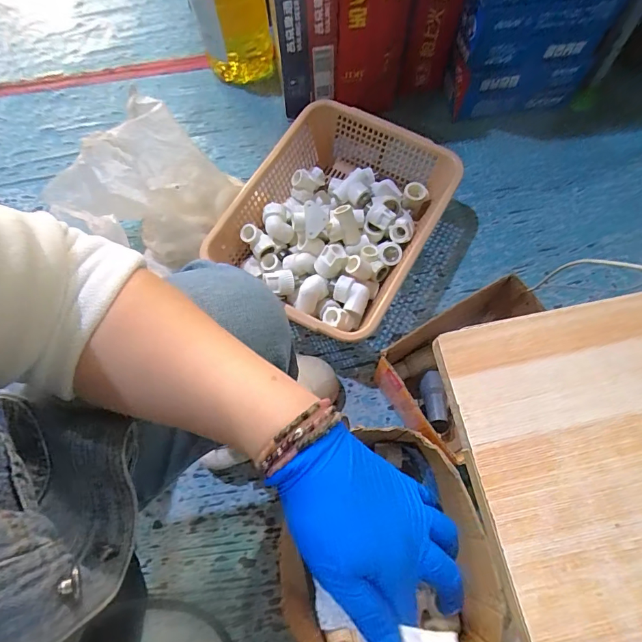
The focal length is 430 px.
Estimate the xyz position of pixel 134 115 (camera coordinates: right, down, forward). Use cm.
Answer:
(-33.7, -37.2, 77.4)

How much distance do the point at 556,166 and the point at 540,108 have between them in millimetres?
162

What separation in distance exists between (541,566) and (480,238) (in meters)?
0.732

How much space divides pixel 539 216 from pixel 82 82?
1.152 m

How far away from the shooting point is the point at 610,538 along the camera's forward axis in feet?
0.848

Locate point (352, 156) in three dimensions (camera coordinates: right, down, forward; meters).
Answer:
(0.067, -0.353, 0.915)

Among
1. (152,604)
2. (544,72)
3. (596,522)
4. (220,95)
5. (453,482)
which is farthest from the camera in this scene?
(220,95)

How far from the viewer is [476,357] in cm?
29.9

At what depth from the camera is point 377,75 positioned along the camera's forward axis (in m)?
0.914

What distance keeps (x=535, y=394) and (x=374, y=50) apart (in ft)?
2.753

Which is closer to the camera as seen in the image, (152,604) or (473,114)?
(152,604)

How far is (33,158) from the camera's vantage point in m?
1.017

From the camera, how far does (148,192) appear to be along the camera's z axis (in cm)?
73.5

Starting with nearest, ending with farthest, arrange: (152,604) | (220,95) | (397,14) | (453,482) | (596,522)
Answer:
(596,522) < (453,482) < (152,604) < (397,14) < (220,95)

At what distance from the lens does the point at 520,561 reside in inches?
10.05

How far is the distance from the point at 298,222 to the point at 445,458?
47.1 cm

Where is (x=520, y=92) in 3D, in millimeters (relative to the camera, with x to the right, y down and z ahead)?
(449, -516, 965)

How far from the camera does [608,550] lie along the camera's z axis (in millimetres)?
257

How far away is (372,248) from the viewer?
2.610 feet

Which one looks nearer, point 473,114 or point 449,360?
point 449,360

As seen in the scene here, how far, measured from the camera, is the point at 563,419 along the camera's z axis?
283mm

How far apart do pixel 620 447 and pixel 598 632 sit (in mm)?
108

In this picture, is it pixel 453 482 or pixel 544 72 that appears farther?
pixel 544 72
